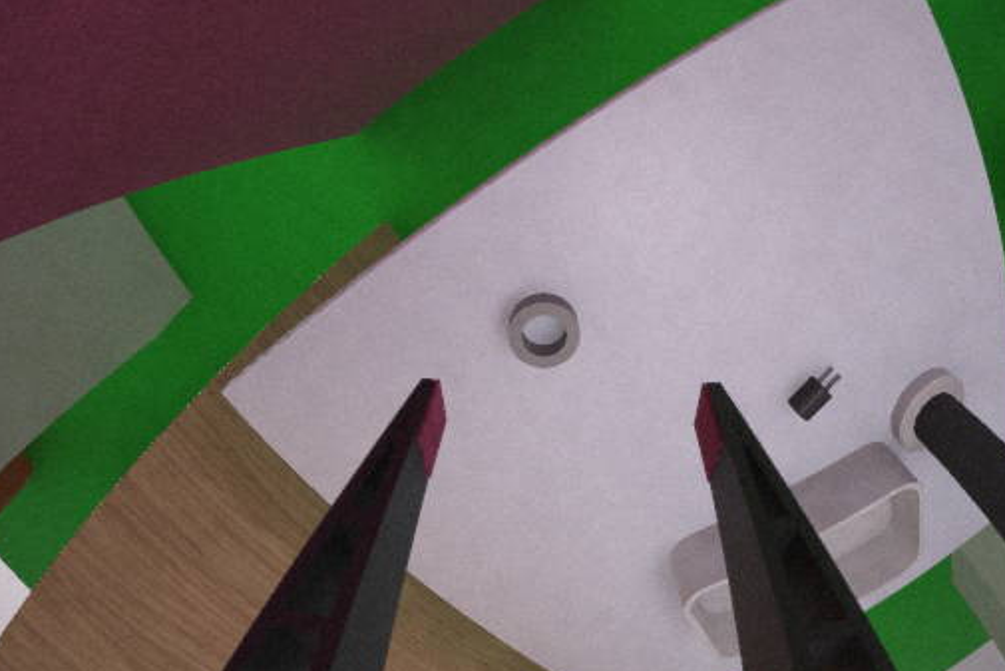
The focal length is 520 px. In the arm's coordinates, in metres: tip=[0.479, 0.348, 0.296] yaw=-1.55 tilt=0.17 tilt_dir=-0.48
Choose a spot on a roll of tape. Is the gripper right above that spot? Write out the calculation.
Roll of tape: at (544, 351)
Going straight down, the gripper lands at: (545, 216)
Error right in the picture ~ -0.001 m
Error up in the picture ~ -0.097 m
Picture right, in the arm's axes = (cos(yaw), sin(yaw)) = (cos(-1.55), sin(-1.55)) = (0.021, -1.000)
Picture up, in the arm's axes = (-sin(yaw), cos(yaw)) = (1.000, 0.021)
Move = error right * picture right + error up * picture up = -0.001 * (0.021, -1.000) + (-0.097) * (1.000, 0.021) = (-0.097, -0.001) m
Target = tip + move = (0.479, 0.348) + (-0.097, -0.001) = (0.382, 0.347) m
Length of the move = sqrt((-0.097)**2 + (-0.001)**2) = 0.097 m
Lined up (within 0.02 m)? 0.097 >= 0.02, so no
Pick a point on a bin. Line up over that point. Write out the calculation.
Bin: at (828, 506)
Going straight down, the gripper lands at: (545, 216)
Error right in the picture ~ 0.260 m
Error up in the picture ~ -0.254 m
Picture right, in the arm's axes = (cos(yaw), sin(yaw)) = (cos(-1.55), sin(-1.55)) = (0.021, -1.000)
Picture up, in the arm's axes = (-sin(yaw), cos(yaw)) = (1.000, 0.021)
Move = error right * picture right + error up * picture up = 0.260 * (0.021, -1.000) + (-0.254) * (1.000, 0.021) = (-0.249, -0.265) m
Target = tip + move = (0.479, 0.348) + (-0.249, -0.265) = (0.230, 0.083) m
Length of the move = sqrt((-0.249)**2 + (-0.265)**2) = 0.364 m
Lined up before moving (within 0.02 m)? 0.364 >= 0.02, so no
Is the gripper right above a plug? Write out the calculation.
Plug: at (812, 395)
Going straight down, the gripper lands at: (545, 216)
Error right in the picture ~ 0.222 m
Error up in the picture ~ -0.143 m
Picture right, in the arm's axes = (cos(yaw), sin(yaw)) = (cos(-1.55), sin(-1.55)) = (0.021, -1.000)
Picture up, in the arm's axes = (-sin(yaw), cos(yaw)) = (1.000, 0.021)
Move = error right * picture right + error up * picture up = 0.222 * (0.021, -1.000) + (-0.143) * (1.000, 0.021) = (-0.138, -0.225) m
Target = tip + move = (0.479, 0.348) + (-0.138, -0.225) = (0.341, 0.123) m
Length of the move = sqrt((-0.138)**2 + (-0.225)**2) = 0.264 m
Lined up (within 0.02 m)? 0.264 >= 0.02, so no
